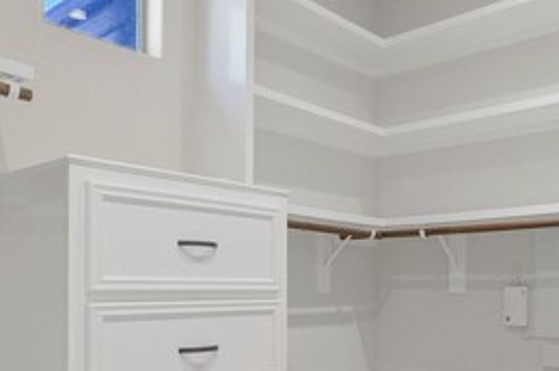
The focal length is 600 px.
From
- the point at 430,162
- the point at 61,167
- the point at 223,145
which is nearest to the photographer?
the point at 61,167

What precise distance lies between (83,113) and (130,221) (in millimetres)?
663

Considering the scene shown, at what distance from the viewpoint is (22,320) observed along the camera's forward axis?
1532 millimetres

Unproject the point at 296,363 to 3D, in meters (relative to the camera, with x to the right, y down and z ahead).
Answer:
(0.07, 0.74, 2.42)

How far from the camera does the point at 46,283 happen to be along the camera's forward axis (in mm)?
1442

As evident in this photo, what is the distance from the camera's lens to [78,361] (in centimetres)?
133

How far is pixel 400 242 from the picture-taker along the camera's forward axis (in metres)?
2.69

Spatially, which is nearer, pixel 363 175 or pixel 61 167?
pixel 61 167

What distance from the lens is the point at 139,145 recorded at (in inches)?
83.2

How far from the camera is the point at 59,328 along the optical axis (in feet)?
4.48

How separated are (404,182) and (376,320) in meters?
0.66

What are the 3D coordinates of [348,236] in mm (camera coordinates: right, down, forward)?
(294, 216, 2480)

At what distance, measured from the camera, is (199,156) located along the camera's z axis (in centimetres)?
219

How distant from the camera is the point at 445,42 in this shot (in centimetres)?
250

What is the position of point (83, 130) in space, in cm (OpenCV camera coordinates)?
(-57, -15, 198)

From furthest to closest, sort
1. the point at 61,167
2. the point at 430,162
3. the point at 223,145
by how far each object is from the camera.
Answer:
the point at 430,162 > the point at 223,145 > the point at 61,167

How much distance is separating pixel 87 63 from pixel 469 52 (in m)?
1.50

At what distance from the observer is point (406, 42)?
8.23ft

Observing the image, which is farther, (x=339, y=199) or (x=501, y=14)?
(x=339, y=199)

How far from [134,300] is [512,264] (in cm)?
154

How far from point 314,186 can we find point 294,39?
0.60 metres

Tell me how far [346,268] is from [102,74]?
1244 millimetres

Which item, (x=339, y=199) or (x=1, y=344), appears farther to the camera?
(x=339, y=199)
